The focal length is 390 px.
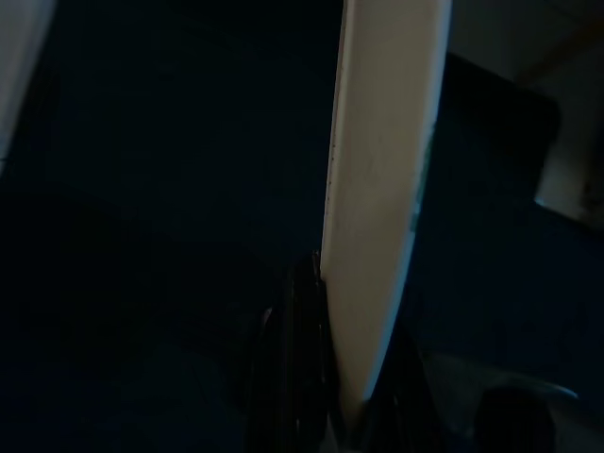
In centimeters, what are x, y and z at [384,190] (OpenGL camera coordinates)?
(1.3, 0.5, -6.1)

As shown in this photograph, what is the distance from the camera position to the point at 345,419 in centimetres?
6.8

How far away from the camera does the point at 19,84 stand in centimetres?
61.6

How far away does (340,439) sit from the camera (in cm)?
6.8

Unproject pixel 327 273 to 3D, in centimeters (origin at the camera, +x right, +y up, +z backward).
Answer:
(0.5, -1.1, -8.2)

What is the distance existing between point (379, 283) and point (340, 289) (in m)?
0.014

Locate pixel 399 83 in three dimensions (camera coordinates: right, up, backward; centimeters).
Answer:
(1.5, 2.2, -6.0)

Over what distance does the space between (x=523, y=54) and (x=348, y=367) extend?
101.3 centimetres

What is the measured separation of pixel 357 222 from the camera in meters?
0.069

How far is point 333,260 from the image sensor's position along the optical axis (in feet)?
0.258

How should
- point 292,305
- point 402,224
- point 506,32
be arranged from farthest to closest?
1. point 506,32
2. point 292,305
3. point 402,224

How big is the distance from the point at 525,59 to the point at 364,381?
101.4cm

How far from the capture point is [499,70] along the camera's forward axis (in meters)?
0.840

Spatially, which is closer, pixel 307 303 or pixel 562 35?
pixel 307 303

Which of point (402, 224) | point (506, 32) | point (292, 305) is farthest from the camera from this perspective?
point (506, 32)

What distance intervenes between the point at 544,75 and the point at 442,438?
1.037 m

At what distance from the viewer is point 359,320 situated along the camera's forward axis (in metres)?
0.066

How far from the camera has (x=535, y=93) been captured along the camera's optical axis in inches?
34.02

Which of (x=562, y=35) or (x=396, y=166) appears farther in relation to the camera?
(x=562, y=35)

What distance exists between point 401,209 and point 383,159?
10mm

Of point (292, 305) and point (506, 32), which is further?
point (506, 32)

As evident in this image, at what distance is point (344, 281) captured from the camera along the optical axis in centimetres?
7.2
